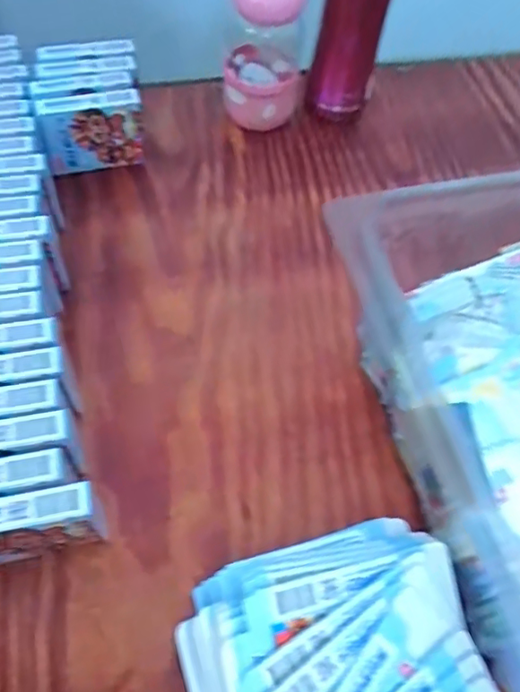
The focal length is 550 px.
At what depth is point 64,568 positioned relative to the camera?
0.35 meters

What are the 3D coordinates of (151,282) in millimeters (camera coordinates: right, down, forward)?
(-95, -55, 484)

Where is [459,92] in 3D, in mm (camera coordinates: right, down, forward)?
(218, -276, 619)

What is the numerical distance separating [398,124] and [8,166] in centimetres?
40.5

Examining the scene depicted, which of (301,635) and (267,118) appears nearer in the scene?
(301,635)

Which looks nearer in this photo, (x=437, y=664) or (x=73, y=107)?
(x=437, y=664)

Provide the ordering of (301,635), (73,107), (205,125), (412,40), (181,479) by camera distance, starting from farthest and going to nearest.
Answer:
(412,40) > (205,125) > (73,107) > (181,479) > (301,635)

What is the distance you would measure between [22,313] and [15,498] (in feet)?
0.43

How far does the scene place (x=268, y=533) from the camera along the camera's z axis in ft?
1.24

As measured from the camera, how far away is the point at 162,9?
2.506 ft

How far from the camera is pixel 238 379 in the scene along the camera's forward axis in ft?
1.46

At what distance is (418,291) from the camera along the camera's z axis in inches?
15.97

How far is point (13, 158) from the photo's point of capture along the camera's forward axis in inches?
18.02

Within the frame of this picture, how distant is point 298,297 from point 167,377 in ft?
0.46

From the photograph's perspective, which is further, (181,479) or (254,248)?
(254,248)

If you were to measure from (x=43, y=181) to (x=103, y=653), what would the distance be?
35.6 centimetres

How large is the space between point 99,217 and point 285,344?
0.21 meters

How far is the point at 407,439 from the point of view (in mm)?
375

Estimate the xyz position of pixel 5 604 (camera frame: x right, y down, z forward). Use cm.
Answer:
(-16.3, 16.6, 34.1)

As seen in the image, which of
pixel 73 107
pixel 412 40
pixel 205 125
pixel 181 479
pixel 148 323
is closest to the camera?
pixel 181 479

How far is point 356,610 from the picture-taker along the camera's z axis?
30.4cm

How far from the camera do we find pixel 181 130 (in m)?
0.58

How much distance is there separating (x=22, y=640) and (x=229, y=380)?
0.23 meters
